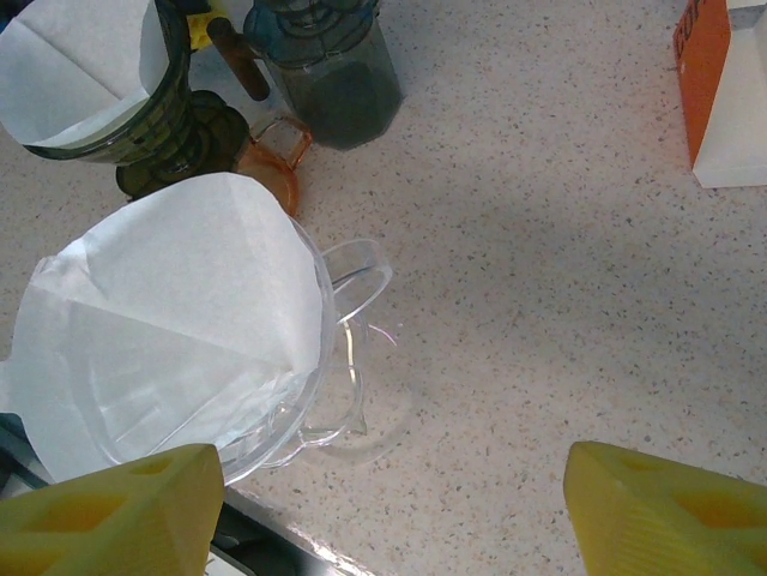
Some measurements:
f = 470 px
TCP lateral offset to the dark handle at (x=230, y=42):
11.5 cm to the left
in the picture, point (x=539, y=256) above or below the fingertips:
above
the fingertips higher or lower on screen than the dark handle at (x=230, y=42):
lower
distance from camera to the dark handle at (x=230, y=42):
33.7 cm
